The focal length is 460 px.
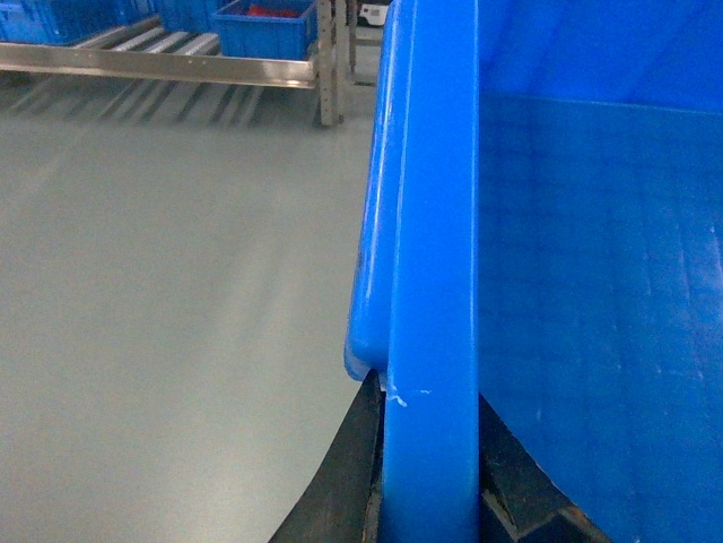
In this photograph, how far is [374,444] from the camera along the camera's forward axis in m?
0.07

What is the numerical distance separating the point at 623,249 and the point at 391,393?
23.9 cm

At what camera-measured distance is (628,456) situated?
0.729ft

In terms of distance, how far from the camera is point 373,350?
0.269 ft

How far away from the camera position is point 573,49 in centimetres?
24.3

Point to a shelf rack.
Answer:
(170, 62)

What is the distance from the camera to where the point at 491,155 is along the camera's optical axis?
0.27m

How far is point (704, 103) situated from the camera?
275 millimetres

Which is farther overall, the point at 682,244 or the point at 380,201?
the point at 682,244

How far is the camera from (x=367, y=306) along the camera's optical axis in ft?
0.28

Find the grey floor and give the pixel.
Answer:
(158,283)

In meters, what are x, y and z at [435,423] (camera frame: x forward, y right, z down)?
(0.070, 0.010, 0.022)

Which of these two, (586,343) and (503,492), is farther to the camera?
(586,343)

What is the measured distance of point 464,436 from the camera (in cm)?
7.0

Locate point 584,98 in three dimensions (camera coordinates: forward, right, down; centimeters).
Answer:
(27.6, 13.0, -11.3)

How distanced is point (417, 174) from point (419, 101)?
0.02 metres

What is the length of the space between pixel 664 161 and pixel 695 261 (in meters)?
0.07

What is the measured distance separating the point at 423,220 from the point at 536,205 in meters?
0.21
